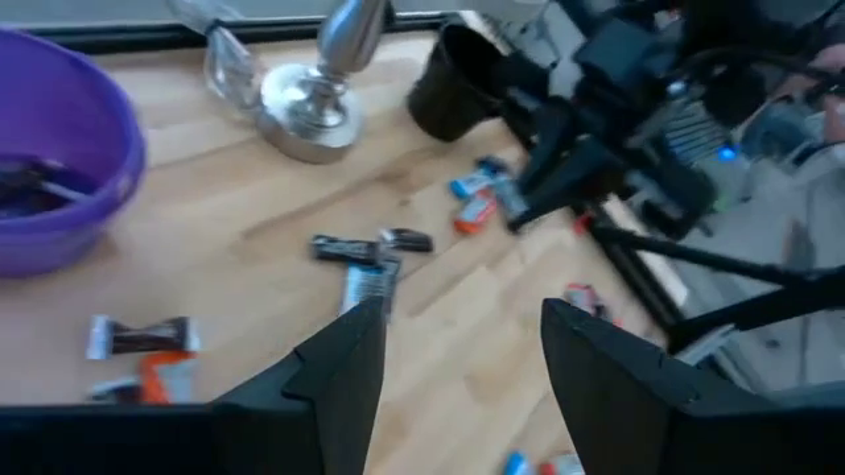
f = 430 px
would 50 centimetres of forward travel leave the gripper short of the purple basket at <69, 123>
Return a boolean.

false

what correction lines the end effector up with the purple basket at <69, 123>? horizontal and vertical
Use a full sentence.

The sideways and vertical offset from the gripper's axis to the purple basket at <69, 123> is 29.4 centimetres to the left and 2.9 centimetres up.

